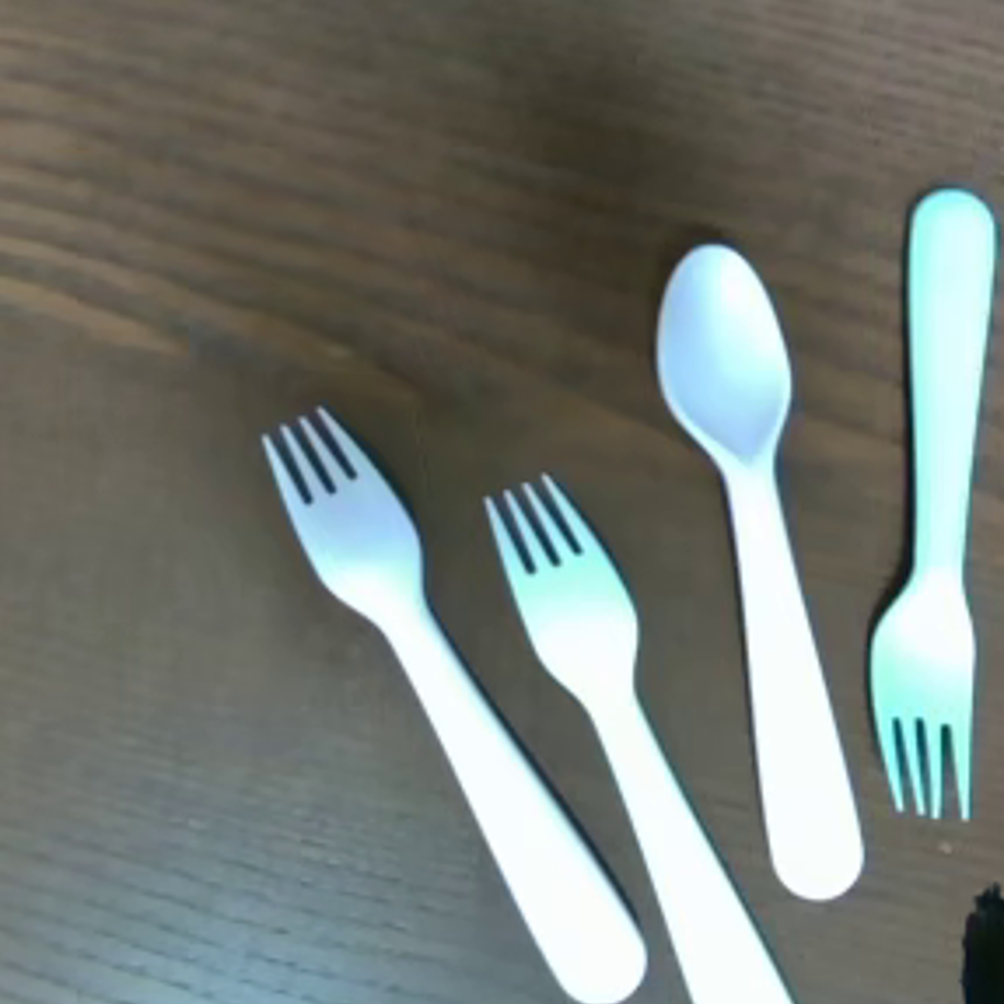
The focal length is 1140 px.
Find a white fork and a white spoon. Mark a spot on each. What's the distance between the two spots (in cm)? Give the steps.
White fork: at (921, 641), depth ~ 27.8 cm
White spoon: at (729, 376), depth ~ 29.1 cm
Offset across the image ~ 8.0 cm
Depth offset = 29.1 - 27.8 = 1.3 cm
Distance = sqrt(offset across the image**2 + depth offset**2) = sqrt(8.0**2 + 1.3**2) = 8.1 cm
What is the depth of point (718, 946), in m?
0.269
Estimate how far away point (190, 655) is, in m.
0.279
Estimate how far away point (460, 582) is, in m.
0.283
